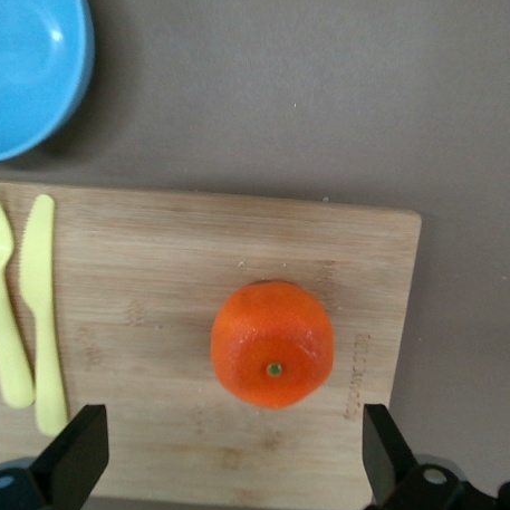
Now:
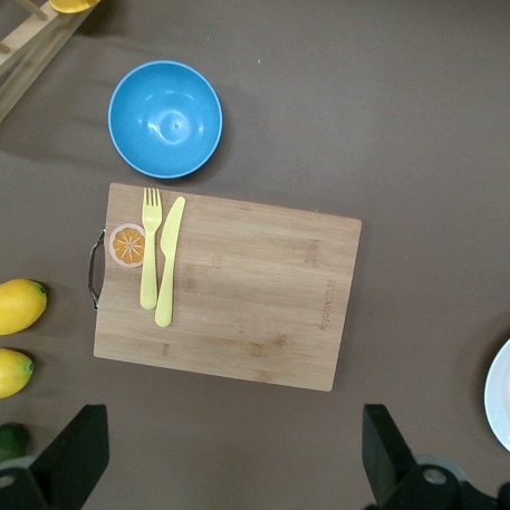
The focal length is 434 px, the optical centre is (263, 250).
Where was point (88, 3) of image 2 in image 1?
out of view
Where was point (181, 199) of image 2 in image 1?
[45, 199]
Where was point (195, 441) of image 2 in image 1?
out of view
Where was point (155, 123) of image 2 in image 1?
out of view
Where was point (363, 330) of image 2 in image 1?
[422, 410]
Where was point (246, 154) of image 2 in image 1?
[170, 91]
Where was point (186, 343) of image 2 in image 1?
hidden
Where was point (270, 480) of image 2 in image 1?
out of view
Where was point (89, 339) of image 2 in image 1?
out of view
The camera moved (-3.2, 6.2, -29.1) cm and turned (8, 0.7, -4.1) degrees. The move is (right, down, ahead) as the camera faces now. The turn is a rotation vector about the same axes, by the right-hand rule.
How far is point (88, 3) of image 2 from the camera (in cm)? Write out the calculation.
In image 1: out of view, so can't triangulate
Estimated depth ≈ 47.5 cm
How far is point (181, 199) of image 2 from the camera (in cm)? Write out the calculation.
In image 1: (45, 199)
Lens distortion: small
Corrected for the turn = (45, 199) rotated by (-8, -0.7, 4.1) degrees = (42, 244)
Parallax in x = 42 - 181 = -139 px
Pixels from centre = 42 - 263 = -221 px
Depth = (focal length * move right - pixels from centre * move ahead) / parallax = (434 * (-3.2) - (-221) * (-29.1)) / (-139) = (-1388.8 - 6431.1) / (-139) = -7819.9 / (-139) = 56.3 cm
